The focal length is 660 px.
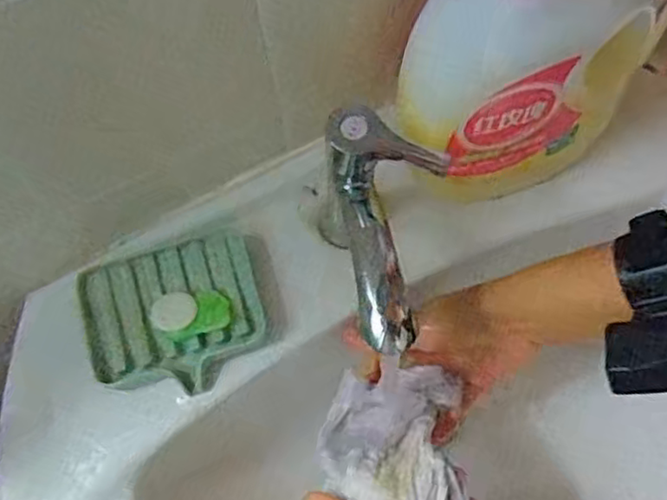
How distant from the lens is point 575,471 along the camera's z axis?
0.507 m

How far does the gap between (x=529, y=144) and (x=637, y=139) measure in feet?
0.336

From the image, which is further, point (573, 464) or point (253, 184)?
point (573, 464)

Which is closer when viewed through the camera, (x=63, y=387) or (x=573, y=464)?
(x=63, y=387)

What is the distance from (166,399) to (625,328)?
270 mm

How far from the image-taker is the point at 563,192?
0.449 m

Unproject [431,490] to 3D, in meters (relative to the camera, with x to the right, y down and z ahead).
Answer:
(0.054, 0.131, 0.362)

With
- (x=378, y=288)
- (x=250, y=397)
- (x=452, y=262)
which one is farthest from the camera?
(x=250, y=397)

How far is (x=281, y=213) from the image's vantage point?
1.490 ft

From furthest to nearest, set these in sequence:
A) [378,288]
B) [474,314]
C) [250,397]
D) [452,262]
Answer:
[250,397], [452,262], [474,314], [378,288]

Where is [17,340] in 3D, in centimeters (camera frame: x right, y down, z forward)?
(-20.6, 5.9, 43.3)

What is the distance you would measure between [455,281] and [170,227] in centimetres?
19.3

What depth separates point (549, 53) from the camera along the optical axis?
0.313 metres

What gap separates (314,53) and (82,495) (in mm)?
295

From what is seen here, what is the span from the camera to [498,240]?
1.471ft

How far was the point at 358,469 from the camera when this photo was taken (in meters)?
0.376

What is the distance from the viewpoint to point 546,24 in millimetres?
302

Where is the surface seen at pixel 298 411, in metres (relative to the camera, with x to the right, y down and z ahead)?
(-0.028, 0.127, 0.520)

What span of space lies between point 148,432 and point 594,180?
0.334 metres

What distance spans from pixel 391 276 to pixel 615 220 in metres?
0.189

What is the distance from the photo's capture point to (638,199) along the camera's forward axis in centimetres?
45.0

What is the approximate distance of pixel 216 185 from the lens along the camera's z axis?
1.461ft

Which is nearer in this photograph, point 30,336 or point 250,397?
point 30,336
